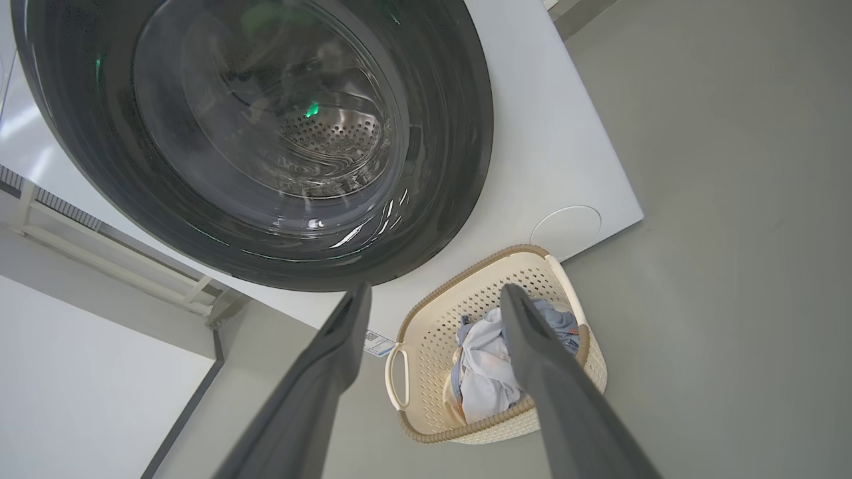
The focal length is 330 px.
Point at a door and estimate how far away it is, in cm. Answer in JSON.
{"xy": [458, 132], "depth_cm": 33.9}
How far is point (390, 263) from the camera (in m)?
0.469
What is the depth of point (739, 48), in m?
0.546
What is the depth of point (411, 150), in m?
0.376
